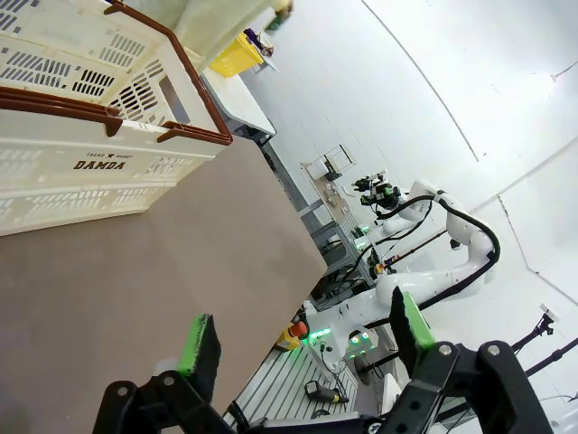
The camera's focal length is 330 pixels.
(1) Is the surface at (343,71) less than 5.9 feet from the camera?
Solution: No.
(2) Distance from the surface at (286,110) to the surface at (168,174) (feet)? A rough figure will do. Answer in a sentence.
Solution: Between the surface at (168,174) and the surface at (286,110), the distance is 14 feet.
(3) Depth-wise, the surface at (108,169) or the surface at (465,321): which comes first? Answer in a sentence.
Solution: Of the two, the surface at (108,169) and the surface at (465,321), the one nearest the camera is the surface at (108,169).
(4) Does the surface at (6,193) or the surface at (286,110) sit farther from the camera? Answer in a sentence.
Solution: Depth comparison of the surface at (6,193) and the surface at (286,110): the farther is the surface at (286,110).
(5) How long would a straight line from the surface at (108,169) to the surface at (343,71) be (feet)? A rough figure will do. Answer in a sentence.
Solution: The actual distance between the surface at (108,169) and the surface at (343,71) is close to 15 feet.
